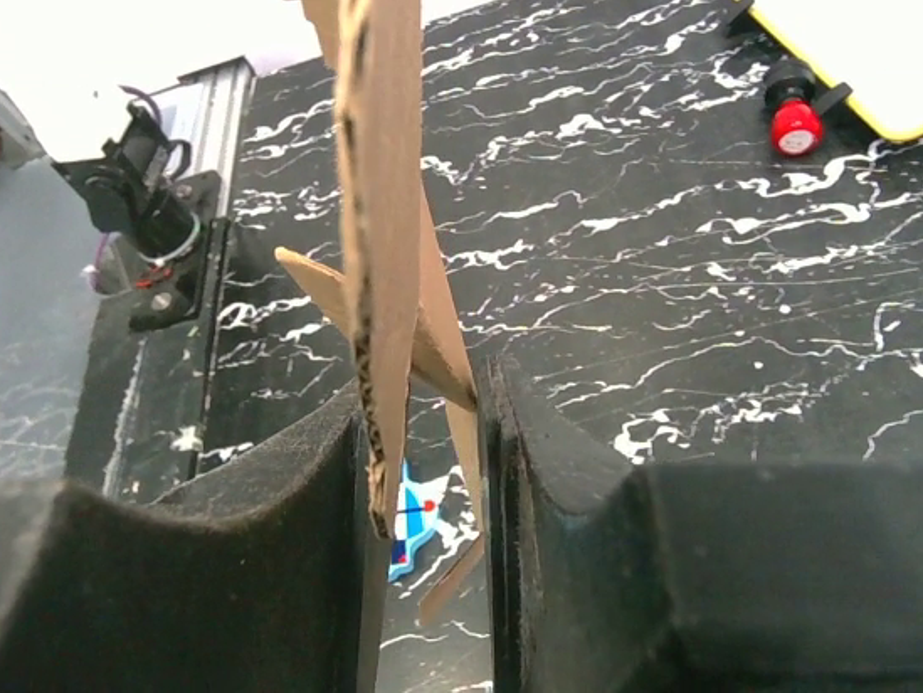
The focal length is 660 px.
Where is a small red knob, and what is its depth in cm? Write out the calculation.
Position in the image: (796, 125)
Edge pixels: (797, 100), (797, 155)
Size in pixels = 155 - 100 = 55 px
Physical size ≈ 4.3 cm
Depth = focal length · physical size / size in pixels = 660 · 4.3 / 55 = 51.6 cm
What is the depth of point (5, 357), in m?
0.633
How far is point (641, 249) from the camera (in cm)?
51.4
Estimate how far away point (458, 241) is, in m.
0.568
